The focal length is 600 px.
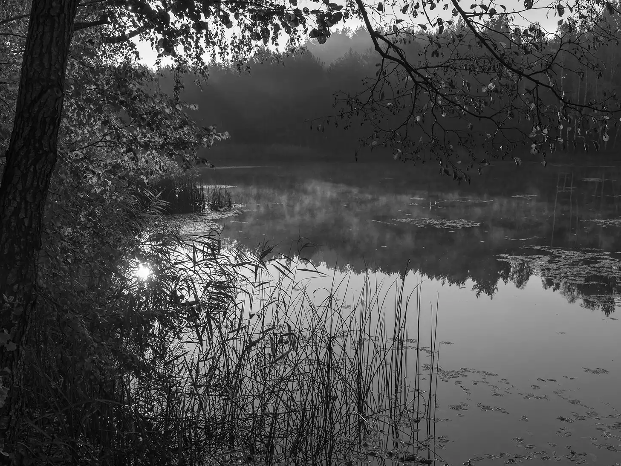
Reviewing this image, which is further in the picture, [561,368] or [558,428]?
[561,368]

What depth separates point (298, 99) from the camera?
39.5 m

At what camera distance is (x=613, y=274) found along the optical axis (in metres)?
8.73

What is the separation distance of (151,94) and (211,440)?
9.82ft

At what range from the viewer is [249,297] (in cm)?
505

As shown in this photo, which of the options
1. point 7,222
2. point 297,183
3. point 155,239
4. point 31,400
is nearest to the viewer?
point 7,222

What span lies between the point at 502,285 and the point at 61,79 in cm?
704

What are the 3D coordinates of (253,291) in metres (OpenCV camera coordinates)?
(-0.53, 0.55, 5.60)

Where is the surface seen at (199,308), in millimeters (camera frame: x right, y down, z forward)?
(-820, 554, 4415)

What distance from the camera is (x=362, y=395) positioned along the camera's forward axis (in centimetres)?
416

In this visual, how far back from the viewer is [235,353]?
165 inches

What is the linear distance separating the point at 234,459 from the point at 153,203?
290cm

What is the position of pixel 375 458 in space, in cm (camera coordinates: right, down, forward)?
(40, 138, 369)

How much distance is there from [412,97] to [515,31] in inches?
40.3

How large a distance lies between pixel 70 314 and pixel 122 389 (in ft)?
2.21

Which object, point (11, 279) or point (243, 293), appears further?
point (243, 293)

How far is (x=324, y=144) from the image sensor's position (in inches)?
1454

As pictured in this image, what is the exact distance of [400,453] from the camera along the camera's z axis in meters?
3.75

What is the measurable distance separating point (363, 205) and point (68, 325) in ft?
45.3

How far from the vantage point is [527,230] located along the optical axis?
1246 centimetres

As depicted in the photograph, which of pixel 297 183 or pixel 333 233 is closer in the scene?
pixel 333 233

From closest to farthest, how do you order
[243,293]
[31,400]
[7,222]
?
[7,222] → [31,400] → [243,293]

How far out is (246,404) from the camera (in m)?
3.68
